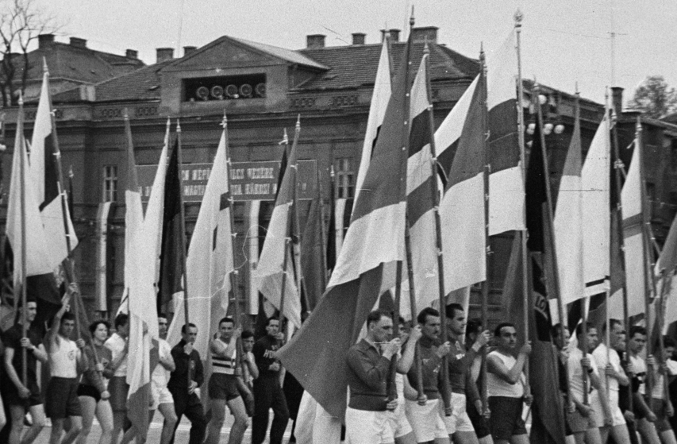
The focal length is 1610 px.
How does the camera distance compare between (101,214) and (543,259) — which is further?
(101,214)

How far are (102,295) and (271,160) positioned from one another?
139 feet

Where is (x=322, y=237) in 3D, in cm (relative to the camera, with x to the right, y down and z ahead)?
(-21, 20, 2132)

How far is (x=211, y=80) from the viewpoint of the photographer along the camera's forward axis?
67956 millimetres

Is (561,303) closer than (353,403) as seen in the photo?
No

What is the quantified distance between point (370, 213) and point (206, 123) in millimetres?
53453

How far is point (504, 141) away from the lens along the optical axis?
15.0 metres

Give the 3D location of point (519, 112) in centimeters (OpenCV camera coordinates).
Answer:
(164, -99, 1470)

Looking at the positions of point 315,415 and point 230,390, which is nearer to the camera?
point 315,415

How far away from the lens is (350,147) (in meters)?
63.4

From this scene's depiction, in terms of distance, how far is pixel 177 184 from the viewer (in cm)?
1988

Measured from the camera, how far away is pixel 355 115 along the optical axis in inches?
2491

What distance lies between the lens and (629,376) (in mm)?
16293

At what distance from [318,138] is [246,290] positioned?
20296 mm

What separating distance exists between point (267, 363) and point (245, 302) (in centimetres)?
2234

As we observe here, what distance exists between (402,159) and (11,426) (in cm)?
545

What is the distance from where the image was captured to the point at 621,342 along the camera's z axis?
16165 mm

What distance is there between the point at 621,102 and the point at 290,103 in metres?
13.7

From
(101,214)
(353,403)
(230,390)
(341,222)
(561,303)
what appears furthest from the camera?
(101,214)

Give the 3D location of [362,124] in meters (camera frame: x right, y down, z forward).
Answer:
(0.92, -3.80, 63.16)

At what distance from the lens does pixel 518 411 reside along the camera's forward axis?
14322 millimetres

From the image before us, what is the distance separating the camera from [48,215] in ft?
60.2

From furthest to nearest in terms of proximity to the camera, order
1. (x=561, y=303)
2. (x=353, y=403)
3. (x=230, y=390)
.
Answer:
(x=230, y=390), (x=561, y=303), (x=353, y=403)
